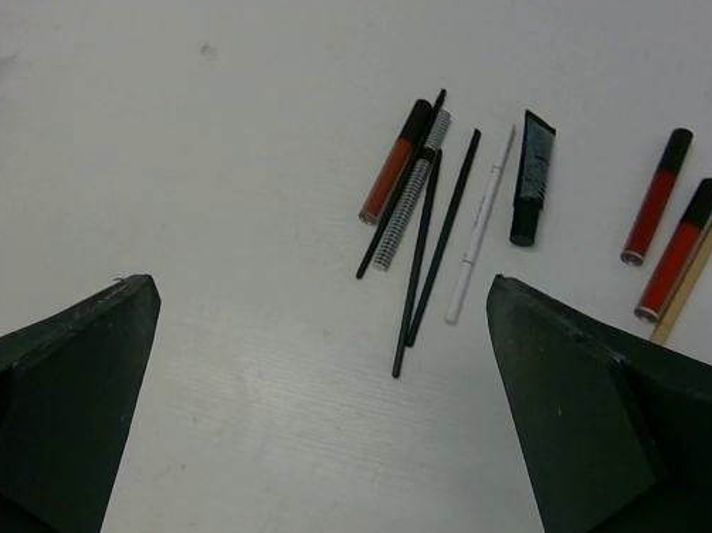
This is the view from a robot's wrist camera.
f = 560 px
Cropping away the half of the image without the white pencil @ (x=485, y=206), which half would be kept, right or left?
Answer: Right.
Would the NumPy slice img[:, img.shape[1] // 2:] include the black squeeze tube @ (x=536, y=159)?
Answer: Yes.
